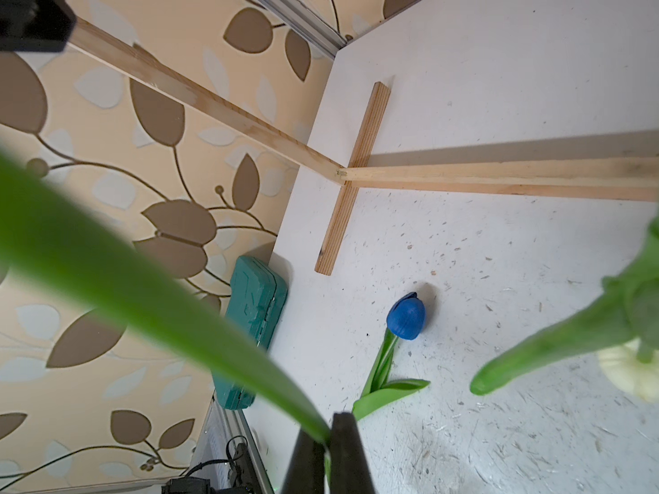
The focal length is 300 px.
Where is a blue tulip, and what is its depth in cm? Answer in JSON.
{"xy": [407, 314], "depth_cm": 28.4}
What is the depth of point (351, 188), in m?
0.435
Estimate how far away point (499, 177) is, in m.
0.231
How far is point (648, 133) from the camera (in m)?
0.195
